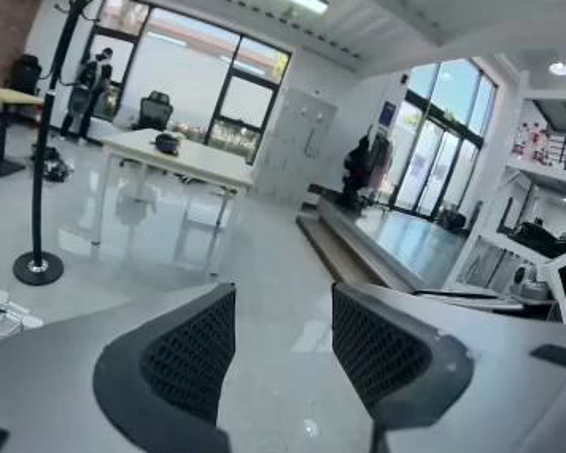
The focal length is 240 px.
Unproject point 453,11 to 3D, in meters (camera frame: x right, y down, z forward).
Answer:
(1.707, -1.960, 1.433)

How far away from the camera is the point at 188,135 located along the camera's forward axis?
3.747 metres

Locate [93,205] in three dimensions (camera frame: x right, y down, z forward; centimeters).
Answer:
(-168.5, -10.7, 182.7)

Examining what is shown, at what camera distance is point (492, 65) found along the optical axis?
4.009 metres

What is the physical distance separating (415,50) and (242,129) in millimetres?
2980

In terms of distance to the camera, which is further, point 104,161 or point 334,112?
point 334,112

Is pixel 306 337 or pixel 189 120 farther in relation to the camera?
pixel 189 120

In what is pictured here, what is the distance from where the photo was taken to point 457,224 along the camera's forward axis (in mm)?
5632

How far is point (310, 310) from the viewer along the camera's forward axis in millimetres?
1807

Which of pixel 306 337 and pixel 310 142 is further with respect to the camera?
pixel 310 142

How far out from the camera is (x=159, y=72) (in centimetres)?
317.2

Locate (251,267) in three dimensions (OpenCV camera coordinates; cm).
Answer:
(-25.8, 35.1, 205.1)

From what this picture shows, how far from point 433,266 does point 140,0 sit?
6135 mm

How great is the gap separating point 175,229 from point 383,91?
14.073 feet

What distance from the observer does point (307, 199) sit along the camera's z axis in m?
4.337

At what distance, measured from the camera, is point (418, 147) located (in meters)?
4.965

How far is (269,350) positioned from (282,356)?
7.8cm

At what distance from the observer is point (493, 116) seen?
500.5cm

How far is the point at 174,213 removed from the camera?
7.730ft

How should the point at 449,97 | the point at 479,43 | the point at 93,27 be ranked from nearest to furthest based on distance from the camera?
the point at 479,43, the point at 93,27, the point at 449,97

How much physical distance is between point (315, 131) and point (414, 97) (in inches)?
111.11

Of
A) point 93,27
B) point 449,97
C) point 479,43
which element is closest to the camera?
point 479,43

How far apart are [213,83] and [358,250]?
11.231 ft
